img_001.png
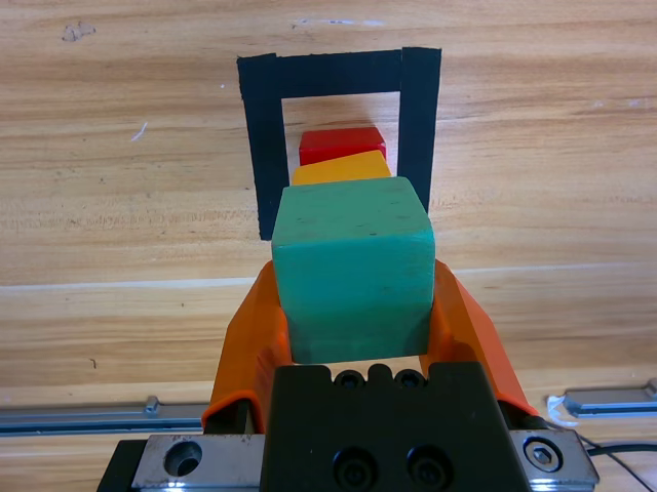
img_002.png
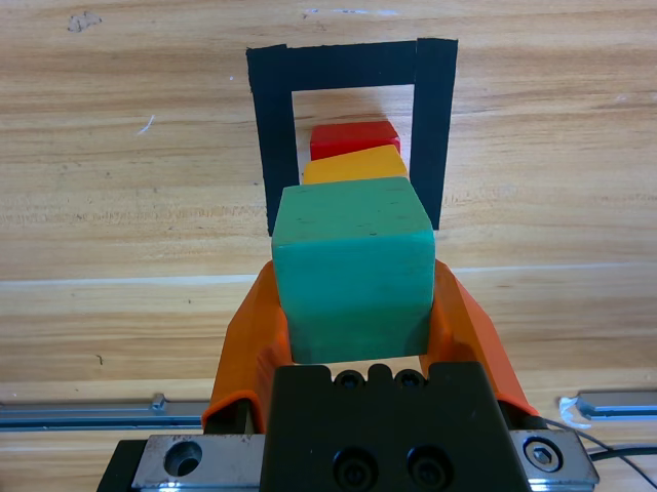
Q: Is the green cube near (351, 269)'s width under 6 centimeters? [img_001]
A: yes
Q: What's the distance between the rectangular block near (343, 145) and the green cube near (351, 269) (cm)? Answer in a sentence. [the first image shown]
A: The green cube near (351, 269) lies at a distance from the rectangular block near (343, 145) of about 10.0 centimeters.
